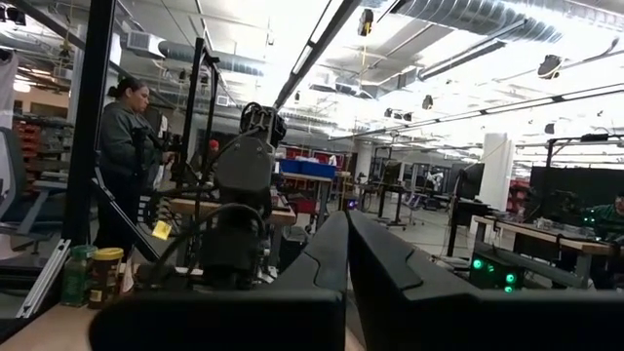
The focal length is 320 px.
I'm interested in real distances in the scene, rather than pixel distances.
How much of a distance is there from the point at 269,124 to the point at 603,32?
3.652 meters

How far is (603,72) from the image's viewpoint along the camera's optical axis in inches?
147.21

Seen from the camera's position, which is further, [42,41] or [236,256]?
[42,41]

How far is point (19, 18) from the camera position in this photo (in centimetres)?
415.1

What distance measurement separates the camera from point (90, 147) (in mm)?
653

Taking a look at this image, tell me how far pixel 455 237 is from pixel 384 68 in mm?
2823

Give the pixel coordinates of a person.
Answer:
(125, 146)

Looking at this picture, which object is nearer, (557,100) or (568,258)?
(568,258)

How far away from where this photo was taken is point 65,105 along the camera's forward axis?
4.772 metres

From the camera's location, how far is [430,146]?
547.8 cm

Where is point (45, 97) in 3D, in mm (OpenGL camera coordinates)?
(-4040, 1163, -4729)

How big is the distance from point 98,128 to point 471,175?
13.099 ft

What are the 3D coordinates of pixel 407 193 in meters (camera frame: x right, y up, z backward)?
(1.647, -0.342, -5.381)

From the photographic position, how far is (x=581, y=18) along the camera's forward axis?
267.3 cm

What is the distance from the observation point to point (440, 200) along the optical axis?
5.265m

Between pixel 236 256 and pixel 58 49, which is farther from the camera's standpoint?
pixel 58 49

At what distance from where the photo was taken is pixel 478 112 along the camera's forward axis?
5.159 metres

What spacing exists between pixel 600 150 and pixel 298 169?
3.412m
